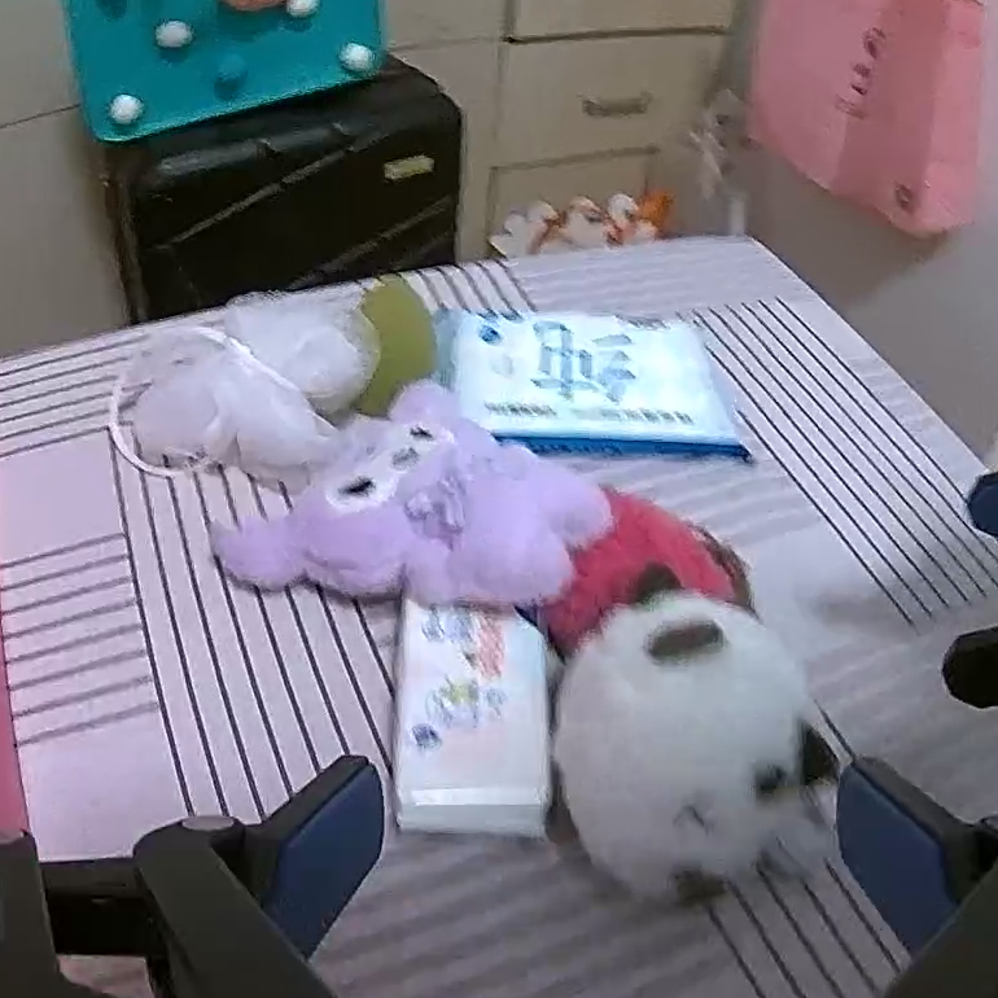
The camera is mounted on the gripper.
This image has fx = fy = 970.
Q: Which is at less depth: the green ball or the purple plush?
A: the purple plush
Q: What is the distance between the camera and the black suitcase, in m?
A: 0.839 meters
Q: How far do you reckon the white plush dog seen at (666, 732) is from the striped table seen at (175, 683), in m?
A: 0.160 meters
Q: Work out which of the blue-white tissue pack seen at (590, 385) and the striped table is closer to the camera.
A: the striped table
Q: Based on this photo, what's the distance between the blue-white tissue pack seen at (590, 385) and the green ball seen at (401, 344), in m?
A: 0.078 meters
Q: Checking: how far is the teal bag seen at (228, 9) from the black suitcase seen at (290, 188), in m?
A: 0.187 meters
